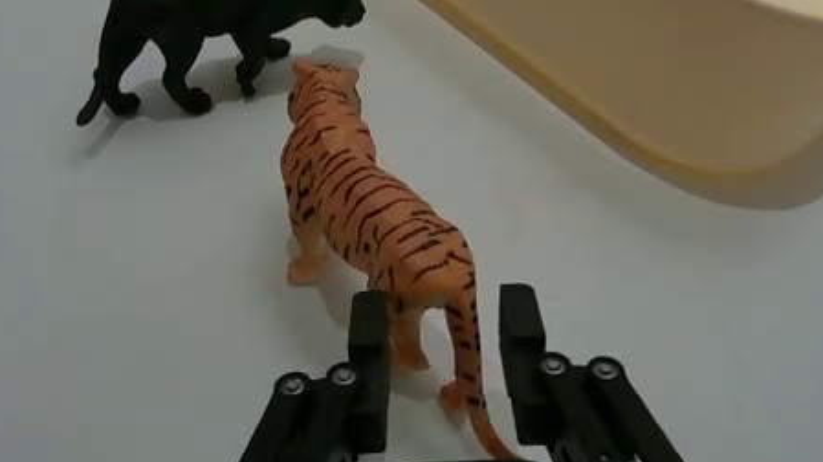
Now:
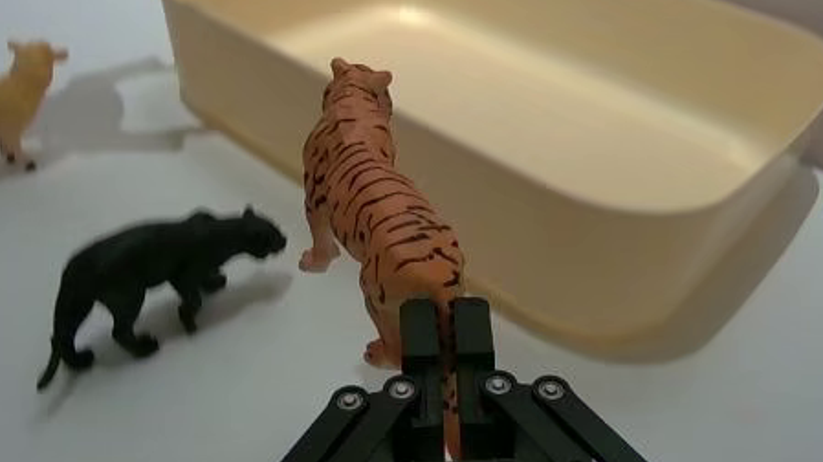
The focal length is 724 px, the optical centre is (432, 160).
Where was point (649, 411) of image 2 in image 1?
[750, 258]
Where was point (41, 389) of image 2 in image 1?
[80, 126]
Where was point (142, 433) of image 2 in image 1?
[189, 190]
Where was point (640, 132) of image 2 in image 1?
out of view
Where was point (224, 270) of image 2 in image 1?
[289, 35]
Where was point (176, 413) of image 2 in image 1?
[228, 176]
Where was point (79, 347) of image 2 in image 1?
[125, 88]
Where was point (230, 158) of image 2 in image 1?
out of view
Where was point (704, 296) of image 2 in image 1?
[820, 150]
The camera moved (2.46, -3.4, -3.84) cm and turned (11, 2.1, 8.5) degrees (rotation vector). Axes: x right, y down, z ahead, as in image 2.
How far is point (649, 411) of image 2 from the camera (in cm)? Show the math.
In image 1: (750, 258)
Lens distortion: small
With the camera's turn undone = (750, 258) rotated by (-11, -2.1, -8.5) degrees = (752, 353)
Disparity in x = 752 - 649 = 103 px
Pixels from centre = 752 - 432 = 320 px
Depth = (focal length * move right - pixels from centre * move ahead) / disparity = (724 * 2.46 - 320 * (-3.84)) / 103 = (1781.04 - (-1228.8)) / 103 = 3009.84 / 103 = 29.2 cm
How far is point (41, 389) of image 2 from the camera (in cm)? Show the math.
In image 1: (80, 126)
Lens distortion: small
With the camera's turn undone = (80, 126) rotated by (-11, -2.1, -8.5) degrees = (50, 323)
Disparity in y = 323 - 389 = -66 px
Pixels from centre = 323 - 160 = 163 px
Depth = (focal length * move down - pixels from centre * move ahead) / disparity = (724 * (-3.4) - 163 * (-3.84)) / (-66) = (-2461.6 - (-625.92)) / (-66) = -1835.68 / (-66) = 27.8 cm
